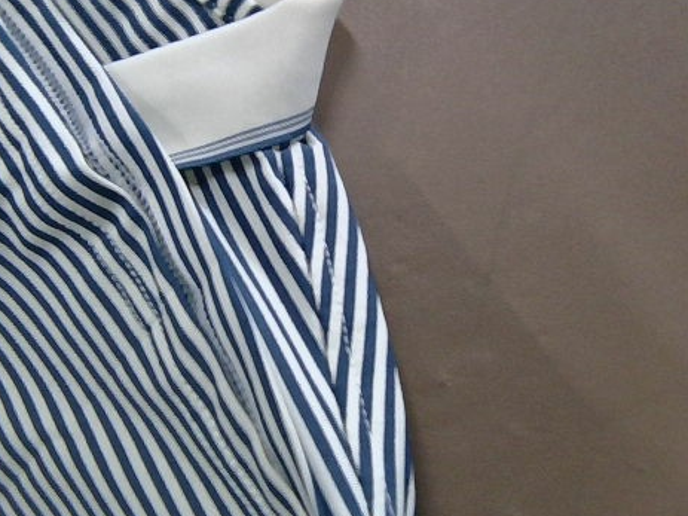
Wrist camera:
[INFO] the point at column 394, row 504 depth value: 182 mm
[INFO] distance from camera to the point at column 174, row 378: 197 mm
[INFO] the point at column 167, row 469 camera range: 195 mm
[INFO] depth reading for the point at column 428, row 183: 203 mm
[INFO] measured depth of the point at column 294, row 79: 203 mm
[INFO] the point at column 294, row 79 to the point at column 167, row 469 dist: 120 mm
